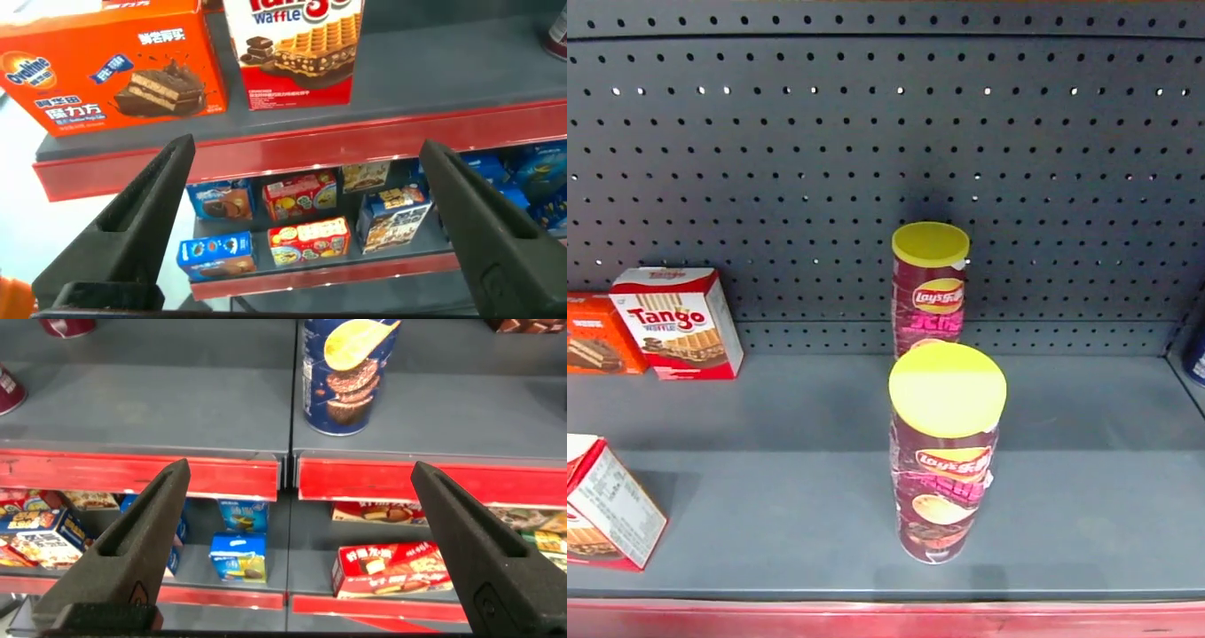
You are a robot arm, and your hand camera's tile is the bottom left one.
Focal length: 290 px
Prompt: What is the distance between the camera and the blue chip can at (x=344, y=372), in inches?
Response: 9.1 in, roughly.

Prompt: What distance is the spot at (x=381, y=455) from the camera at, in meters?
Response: About 0.268 m.

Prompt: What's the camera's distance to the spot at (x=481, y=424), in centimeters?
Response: Roughly 28.9 cm.

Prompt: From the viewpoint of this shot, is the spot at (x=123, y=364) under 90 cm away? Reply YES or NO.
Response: YES.

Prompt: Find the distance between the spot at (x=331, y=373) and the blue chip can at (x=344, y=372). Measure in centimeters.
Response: My estimate is 1.0 cm.

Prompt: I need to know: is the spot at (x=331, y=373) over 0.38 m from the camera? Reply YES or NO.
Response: NO.

